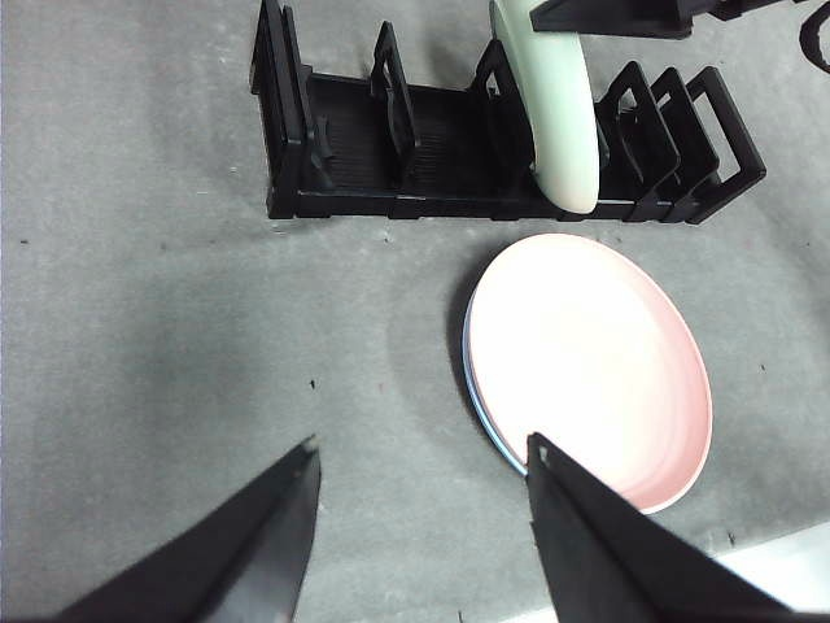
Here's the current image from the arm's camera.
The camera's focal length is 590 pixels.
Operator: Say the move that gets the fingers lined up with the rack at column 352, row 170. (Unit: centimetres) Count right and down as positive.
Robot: [-5.4, -1.8]
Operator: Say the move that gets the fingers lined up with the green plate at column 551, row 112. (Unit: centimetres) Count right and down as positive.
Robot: [+7.5, -5.9]
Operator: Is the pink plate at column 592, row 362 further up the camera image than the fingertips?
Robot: yes
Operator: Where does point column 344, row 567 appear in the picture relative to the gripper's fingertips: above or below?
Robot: below
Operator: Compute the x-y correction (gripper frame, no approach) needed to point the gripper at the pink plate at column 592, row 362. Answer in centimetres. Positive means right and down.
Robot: [+12.4, +11.9]
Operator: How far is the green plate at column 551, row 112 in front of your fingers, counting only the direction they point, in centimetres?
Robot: 26.6
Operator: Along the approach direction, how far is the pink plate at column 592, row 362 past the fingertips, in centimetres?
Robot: 29.5
